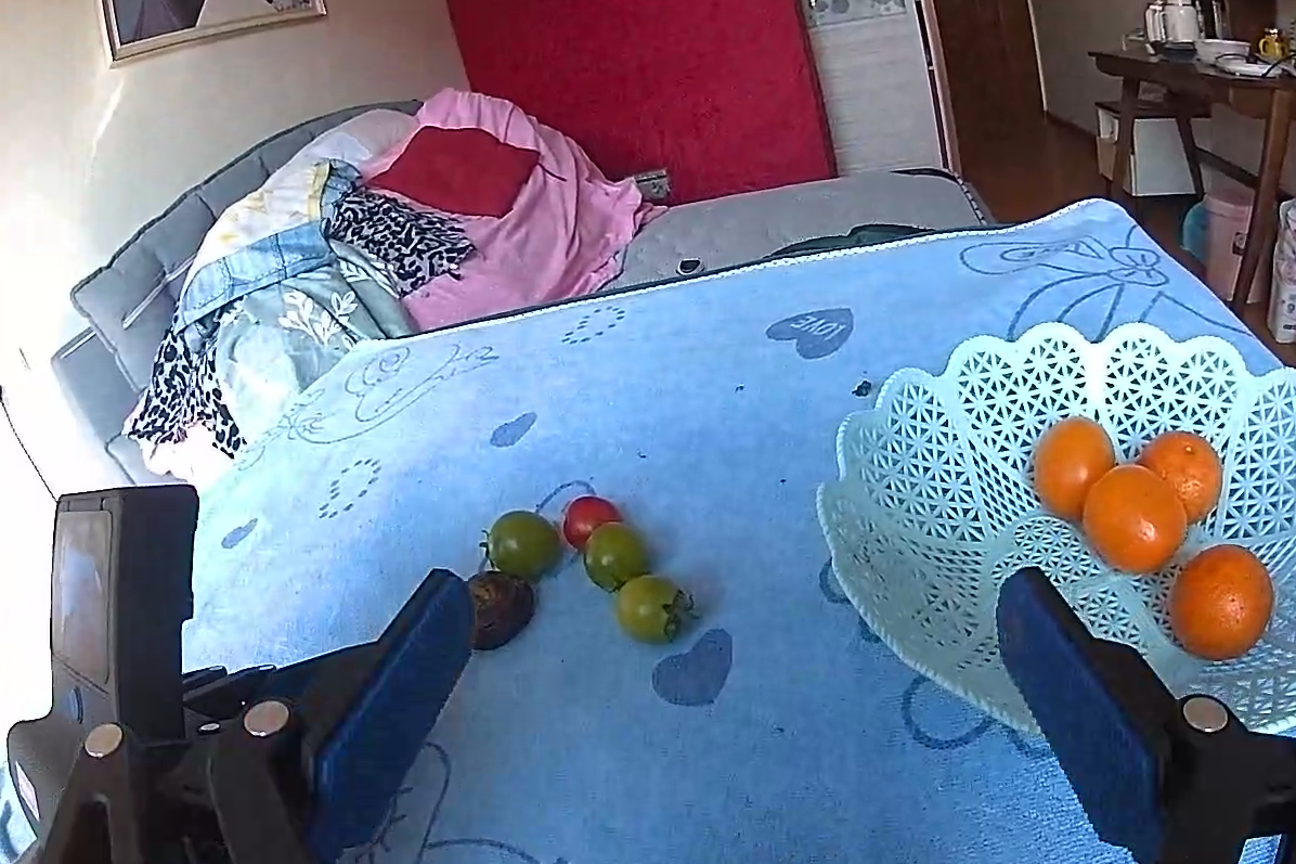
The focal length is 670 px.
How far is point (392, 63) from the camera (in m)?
2.554
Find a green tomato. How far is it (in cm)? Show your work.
Position in the image: (613, 554)
Edge pixels: (586, 573), (640, 537)
Apparent span = √((640 − 586)² + (573 − 537)²) = 65 px
True span ≈ 2.9 cm
Depth = focal length × true span ÷ apparent span = 670 × 2.9 ÷ 65 = 29.9 cm
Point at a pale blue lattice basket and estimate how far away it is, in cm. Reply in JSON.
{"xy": [932, 511], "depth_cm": 25.2}
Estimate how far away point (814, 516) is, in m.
0.300
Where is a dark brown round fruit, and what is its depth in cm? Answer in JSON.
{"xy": [505, 603], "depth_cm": 26.9}
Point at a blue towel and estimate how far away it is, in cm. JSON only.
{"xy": [739, 853], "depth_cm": 17.1}
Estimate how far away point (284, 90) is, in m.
1.942
